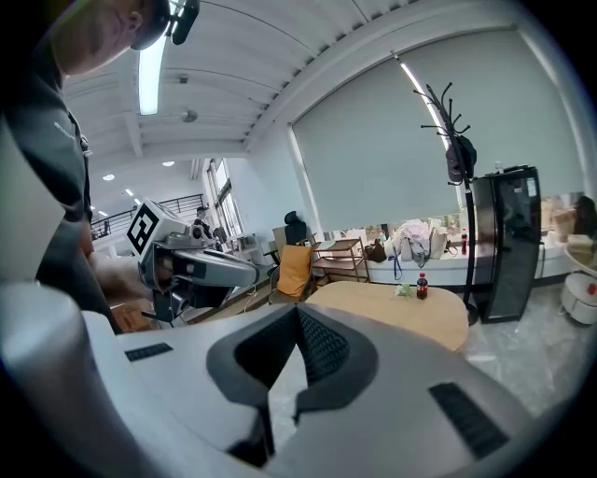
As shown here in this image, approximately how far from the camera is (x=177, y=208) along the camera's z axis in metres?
5.584

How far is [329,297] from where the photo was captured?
3.214 feet

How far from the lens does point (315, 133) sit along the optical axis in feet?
5.655

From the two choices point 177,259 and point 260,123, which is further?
point 260,123

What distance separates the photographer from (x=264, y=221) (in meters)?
2.855

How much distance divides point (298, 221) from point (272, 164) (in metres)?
1.105

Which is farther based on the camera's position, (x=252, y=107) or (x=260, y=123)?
(x=260, y=123)

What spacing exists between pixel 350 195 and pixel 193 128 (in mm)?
2641

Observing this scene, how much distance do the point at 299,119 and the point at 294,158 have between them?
25.86 inches

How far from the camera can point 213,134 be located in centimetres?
197.4

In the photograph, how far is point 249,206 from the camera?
124.25 inches

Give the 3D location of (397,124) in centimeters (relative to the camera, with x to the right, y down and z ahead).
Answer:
(100.4, -112.8, 101.9)

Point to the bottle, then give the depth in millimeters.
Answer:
(422, 287), 600 millimeters

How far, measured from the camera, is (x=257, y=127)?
208.3 cm

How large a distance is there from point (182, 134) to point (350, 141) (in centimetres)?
261.0

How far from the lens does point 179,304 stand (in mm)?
144

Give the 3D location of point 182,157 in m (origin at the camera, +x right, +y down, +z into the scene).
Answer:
(-1.992, -1.352, 1.813)

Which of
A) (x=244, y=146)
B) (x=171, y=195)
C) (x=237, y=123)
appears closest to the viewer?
(x=237, y=123)
